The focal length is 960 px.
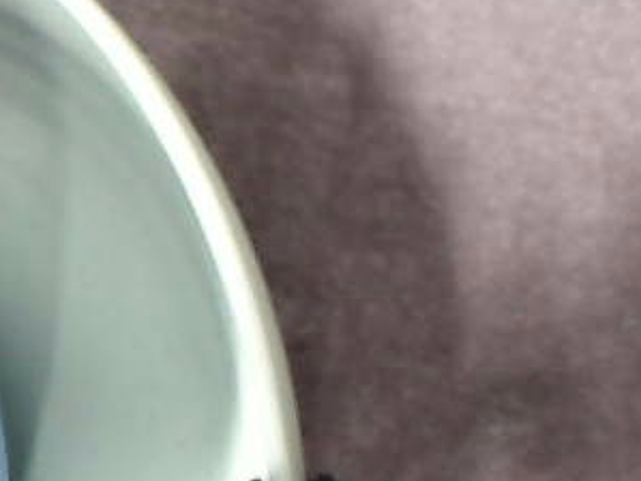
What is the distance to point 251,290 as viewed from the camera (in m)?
0.122

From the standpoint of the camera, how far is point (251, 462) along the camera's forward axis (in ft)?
0.442

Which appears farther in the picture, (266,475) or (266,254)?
(266,254)

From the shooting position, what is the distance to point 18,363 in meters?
0.156

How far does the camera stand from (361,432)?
142mm

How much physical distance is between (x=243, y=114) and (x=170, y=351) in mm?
40

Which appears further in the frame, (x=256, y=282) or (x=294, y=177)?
(x=294, y=177)

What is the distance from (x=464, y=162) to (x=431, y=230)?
0.42 inches

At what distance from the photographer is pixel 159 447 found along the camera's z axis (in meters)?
0.142

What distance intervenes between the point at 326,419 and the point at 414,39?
58mm

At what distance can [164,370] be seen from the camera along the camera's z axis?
14.2cm

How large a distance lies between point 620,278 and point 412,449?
37 millimetres

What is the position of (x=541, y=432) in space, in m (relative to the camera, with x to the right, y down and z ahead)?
(0.030, 0.026, 0.130)

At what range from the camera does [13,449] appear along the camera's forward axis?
15.6 centimetres

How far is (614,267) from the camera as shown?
0.418 ft

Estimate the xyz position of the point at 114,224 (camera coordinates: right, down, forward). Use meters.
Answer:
(-0.031, -0.002, 0.146)

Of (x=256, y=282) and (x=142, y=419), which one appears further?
(x=142, y=419)

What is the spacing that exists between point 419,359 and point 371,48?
0.047m

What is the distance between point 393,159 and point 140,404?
53mm

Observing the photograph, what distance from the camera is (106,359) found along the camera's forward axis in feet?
0.484

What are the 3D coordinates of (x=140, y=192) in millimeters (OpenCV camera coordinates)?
(-27, -7, 143)
